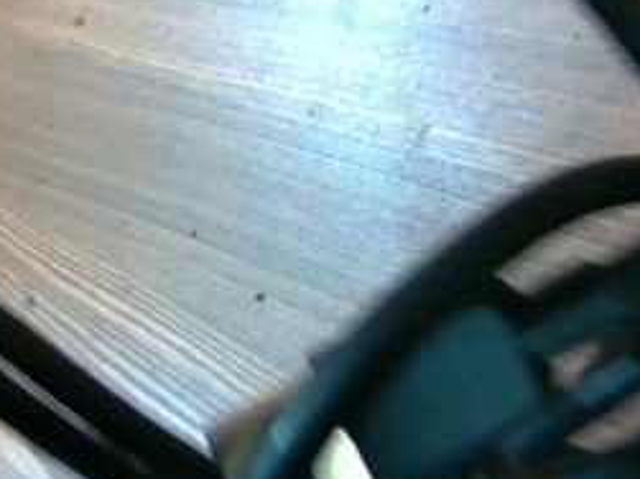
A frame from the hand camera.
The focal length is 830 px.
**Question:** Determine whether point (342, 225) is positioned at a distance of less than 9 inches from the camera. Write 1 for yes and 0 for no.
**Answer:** 0

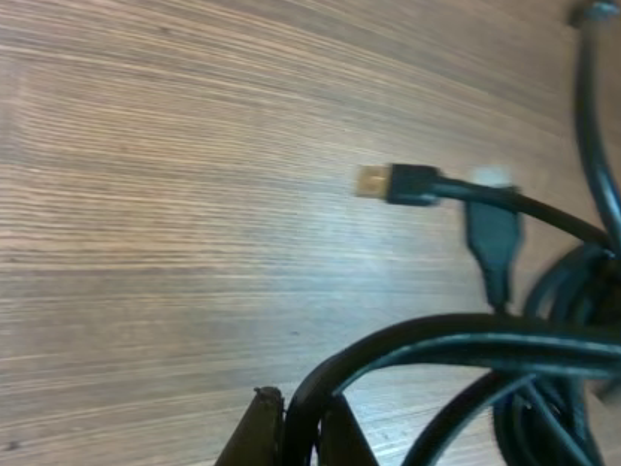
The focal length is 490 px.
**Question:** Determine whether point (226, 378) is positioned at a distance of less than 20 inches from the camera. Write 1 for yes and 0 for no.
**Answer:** 1

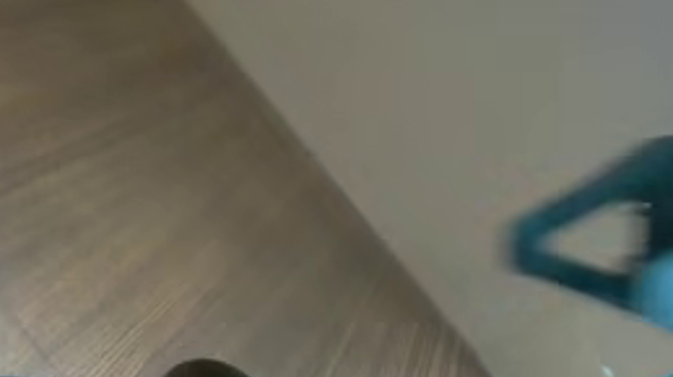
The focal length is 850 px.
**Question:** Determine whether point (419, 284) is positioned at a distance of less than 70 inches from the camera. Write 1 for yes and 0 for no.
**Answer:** 1

